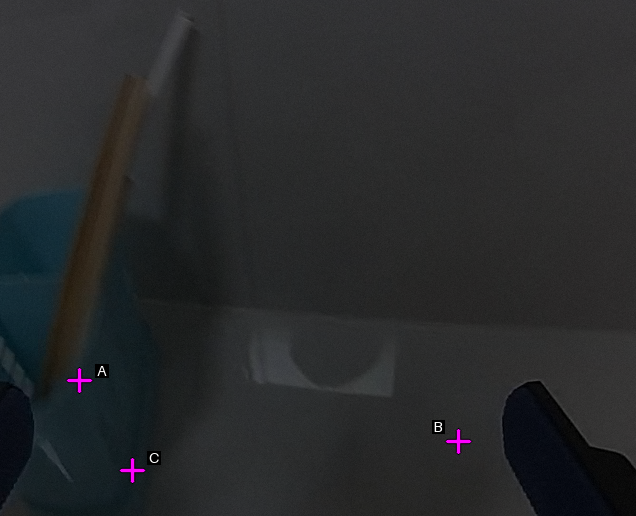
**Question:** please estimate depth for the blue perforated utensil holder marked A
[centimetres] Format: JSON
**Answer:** {"result_cm": 23.7}

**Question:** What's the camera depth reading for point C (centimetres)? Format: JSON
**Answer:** {"result_cm": 31.0}

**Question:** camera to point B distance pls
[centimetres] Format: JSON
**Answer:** {"result_cm": 34.7}

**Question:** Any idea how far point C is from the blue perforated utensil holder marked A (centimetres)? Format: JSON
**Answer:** {"result_cm": 10.1}

